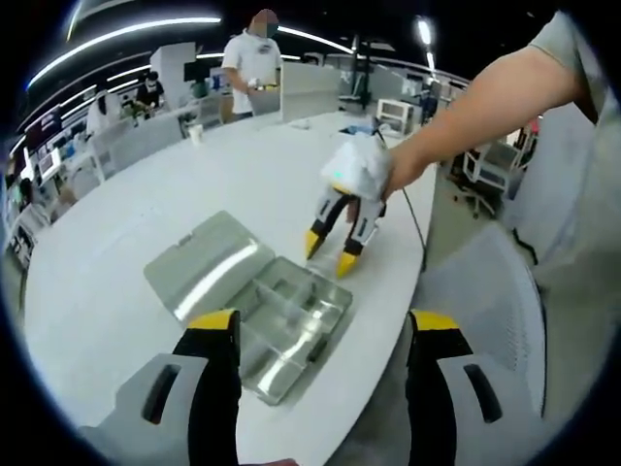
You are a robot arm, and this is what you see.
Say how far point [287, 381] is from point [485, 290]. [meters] Estimated: 0.261 m.
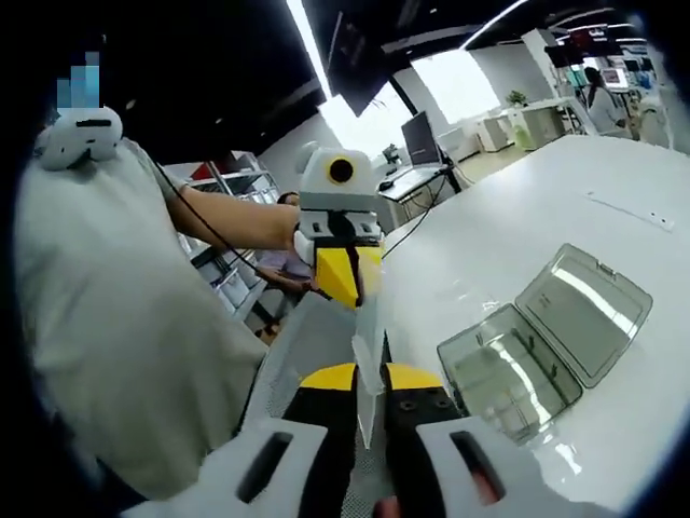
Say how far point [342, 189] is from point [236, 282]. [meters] Estimated: 1.765 m.
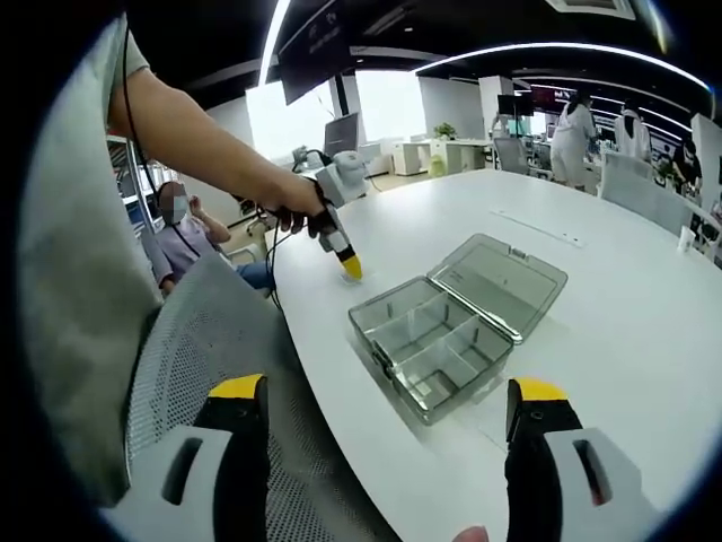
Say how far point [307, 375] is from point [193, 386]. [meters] Estimated: 0.149 m.
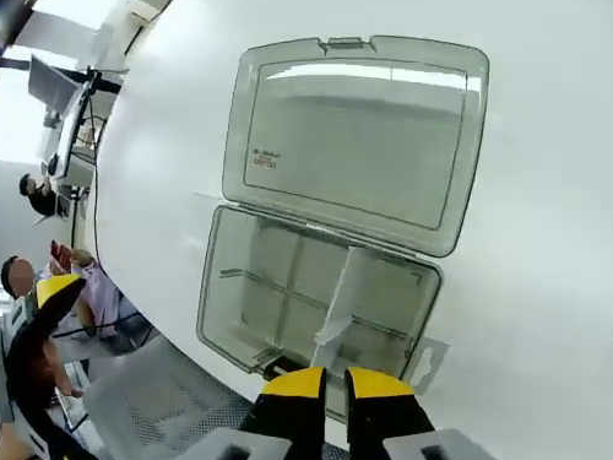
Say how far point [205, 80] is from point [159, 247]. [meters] Estimated: 0.234 m.
